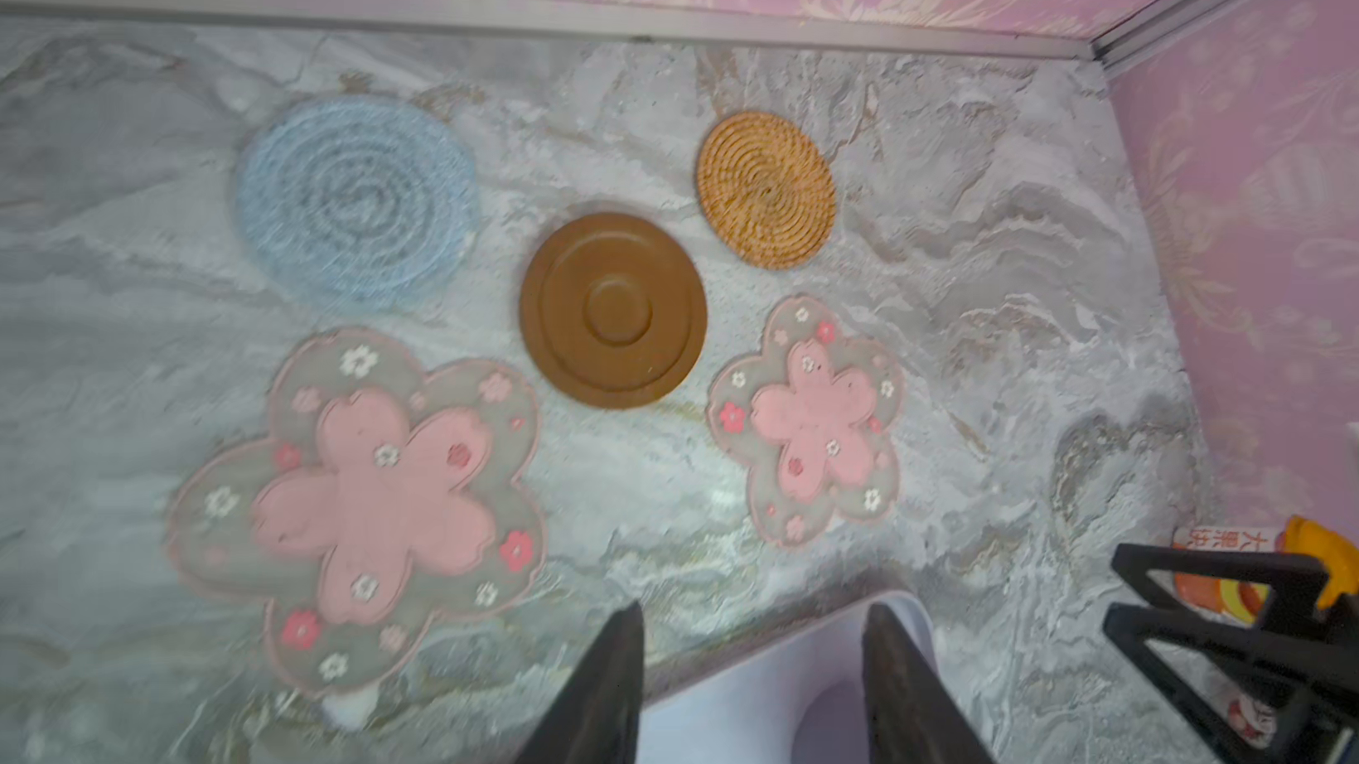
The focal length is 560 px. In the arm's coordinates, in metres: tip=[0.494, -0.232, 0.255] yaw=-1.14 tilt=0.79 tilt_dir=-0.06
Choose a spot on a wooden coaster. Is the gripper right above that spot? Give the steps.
Wooden coaster: pixel (769, 199)
Where the gripper would land: (559, 507)
Offset right in the image ≈ 0.127 m
Offset up in the image ≈ 0.187 m
Image right, in the arm's axes = (cos(yaw), sin(yaw)) = (cos(-1.14), sin(-1.14)) = (0.418, -0.909)
Image up, in the arm's axes = (-sin(yaw), cos(yaw)) = (0.909, 0.418)
Move = offset right × image right + offset up × image up = 0.127 × (0.418, -0.909) + 0.187 × (0.909, 0.418) = (0.223, -0.037) m
New position = tip + move = (0.494, -0.232) + (0.223, -0.037) = (0.717, -0.269) m
Distance to move = √(0.223² + (-0.037)²) = 0.226 m
Lined up (within 0.02 m)? 0.226 ≥ 0.02, so no
